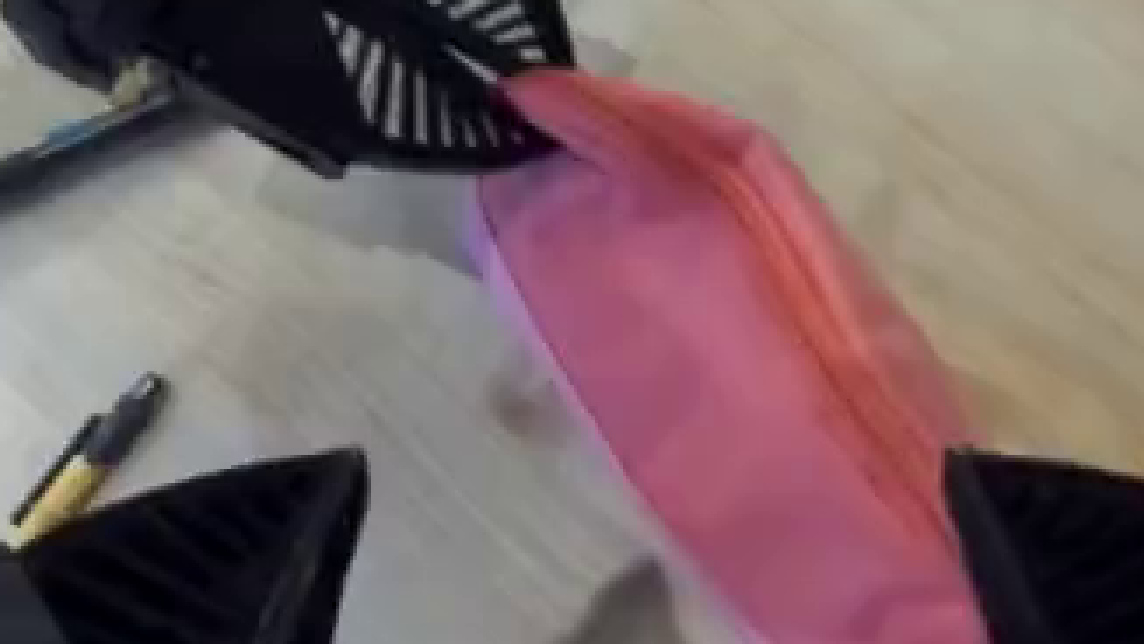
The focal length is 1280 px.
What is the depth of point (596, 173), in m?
0.335
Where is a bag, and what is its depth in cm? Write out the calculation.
Location: (743, 365)
Edges: (640, 497), (904, 312)
Span in the image = √((904 - 640)² + (497 - 312)²) = 322 px
True span ≈ 8.8 cm
Distance = focal length · true span / span in the image = 1280 · 8.8 / 322 = 35.0 cm
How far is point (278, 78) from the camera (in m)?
0.291
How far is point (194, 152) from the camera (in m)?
0.432
